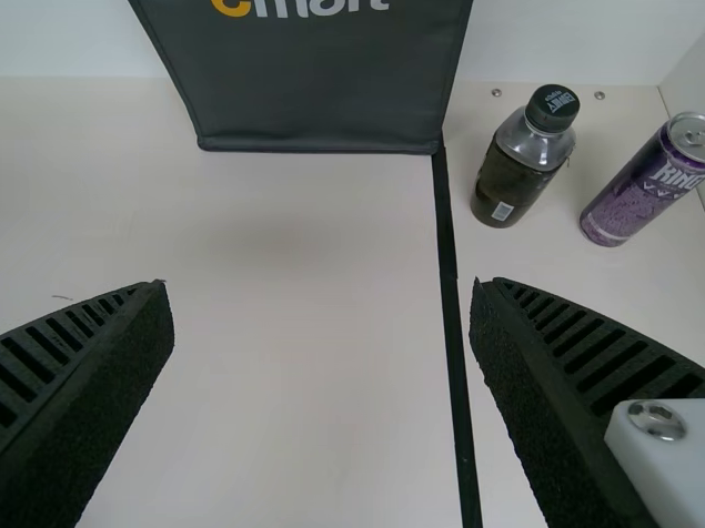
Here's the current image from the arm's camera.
Who is nearer to the camera, the spot at pixel (39, 156) or the spot at pixel (544, 464)? Answer in a sentence.
The nearer one is the spot at pixel (544, 464).
Where along the depth axis is the spot at pixel (603, 108), counting from the camera? Answer in cm. Tell me briefly.
58.5 cm, roughly.
Is the spot at pixel (381, 41) further away from the camera than the spot at pixel (37, 56)? Reply YES or NO.
NO
Which one is more in the foreground, the spot at pixel (597, 426) or the spot at pixel (219, 128)? Answer in a sentence.
The closer one is the spot at pixel (597, 426).
How much is the distance from the spot at pixel (37, 56) to the spot at pixel (219, 128)? Answer in cm. Answer in a sentence.
They're about 27.7 cm apart.
